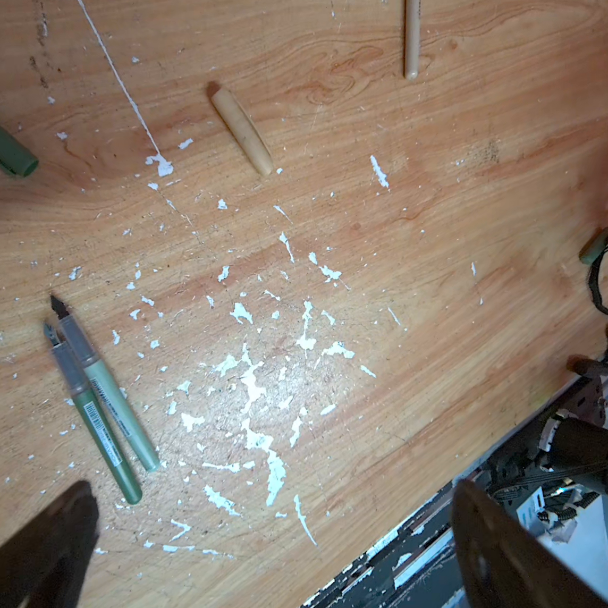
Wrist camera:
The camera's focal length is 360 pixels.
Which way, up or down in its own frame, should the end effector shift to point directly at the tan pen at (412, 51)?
up

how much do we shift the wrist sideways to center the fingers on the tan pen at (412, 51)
4.7 inches to the right

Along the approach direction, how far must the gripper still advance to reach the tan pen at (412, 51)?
11.3 inches

